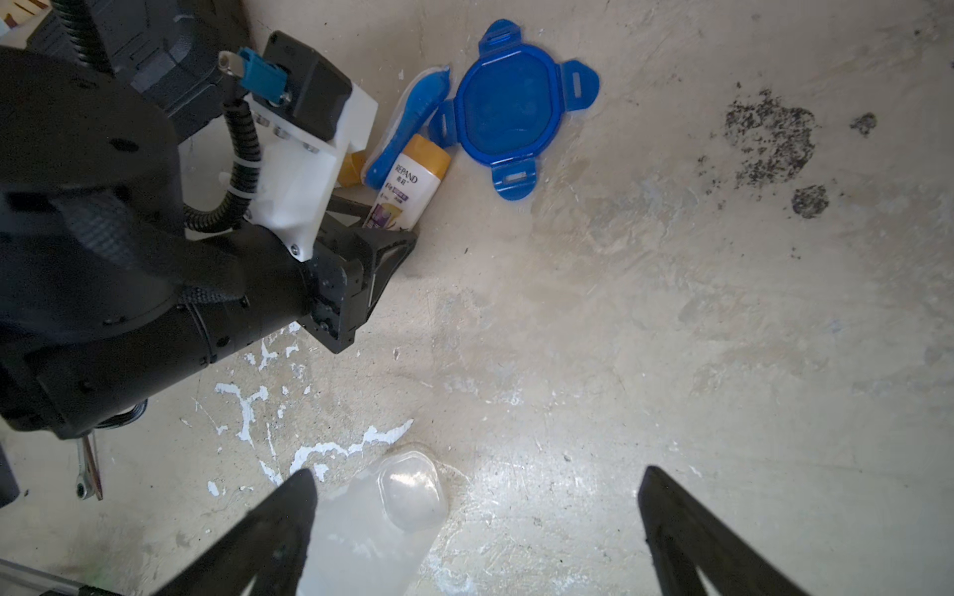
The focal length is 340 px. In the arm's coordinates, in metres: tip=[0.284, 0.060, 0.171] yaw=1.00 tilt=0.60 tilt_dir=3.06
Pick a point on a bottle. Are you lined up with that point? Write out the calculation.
Bottle: at (419, 170)
Spot straight below the gripper: (543, 384)
Offset right in the image: about -0.090 m
Offset up in the image: about 0.149 m
Image right, in the arm's axes = (cos(yaw), sin(yaw)) = (cos(1.00), sin(1.00)) = (0.540, 0.841)
Image up, in the arm's axes = (-sin(yaw), cos(yaw)) = (-0.841, 0.540)
Move = offset right * image right + offset up * image up = -0.090 * (0.540, 0.841) + 0.149 * (-0.841, 0.540) = (-0.174, 0.005) m
New position = tip + move = (0.284, 0.060) + (-0.174, 0.005) = (0.110, 0.065) m
Length of the move = sqrt((-0.174)^2 + 0.005^2) = 0.174 m
Lined up (within 0.02 m)? 0.174 >= 0.02, so no
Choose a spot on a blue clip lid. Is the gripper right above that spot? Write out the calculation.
Blue clip lid: at (518, 92)
Spot straight below the gripper: (543, 384)
Offset right in the image: about -0.016 m
Offset up in the image: about 0.205 m
Image right, in the arm's axes = (cos(yaw), sin(yaw)) = (cos(1.00), sin(1.00)) = (0.540, 0.841)
Image up, in the arm's axes = (-sin(yaw), cos(yaw)) = (-0.841, 0.540)
Move = offset right * image right + offset up * image up = -0.016 * (0.540, 0.841) + 0.205 * (-0.841, 0.540) = (-0.181, 0.097) m
New position = tip + move = (0.284, 0.060) + (-0.181, 0.097) = (0.103, 0.157) m
Length of the move = sqrt((-0.181)^2 + 0.097^2) = 0.205 m
Lined up (within 0.02 m)? 0.205 >= 0.02, so no
